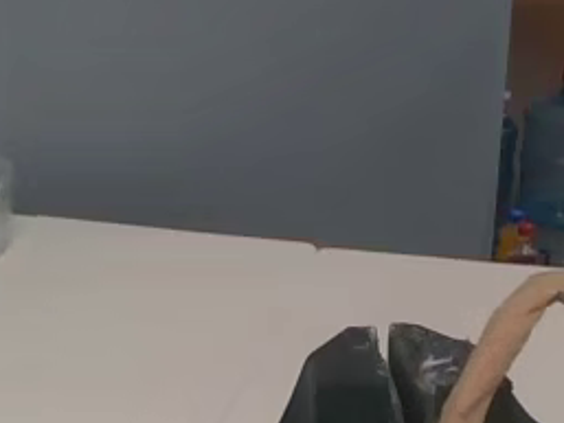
> How far off is pixel (x=488, y=347) from whoever took this picture?
Approximately 3.0 inches
> Along the viewing direction, how far away is pixel (x=448, y=373)?
Approximately 3.0 inches
> What is the distance between the camera and pixel (x=464, y=176)?
Approximately 31.5 inches
> Camera distance of pixel (x=492, y=33)?
Approximately 29.6 inches
> Which sits further from the lens, pixel (x=488, y=88) or pixel (x=422, y=382)?
Pixel (x=488, y=88)
> Estimate the distance that separates pixel (x=448, y=373) and pixel (x=488, y=88).
Approximately 28.6 inches
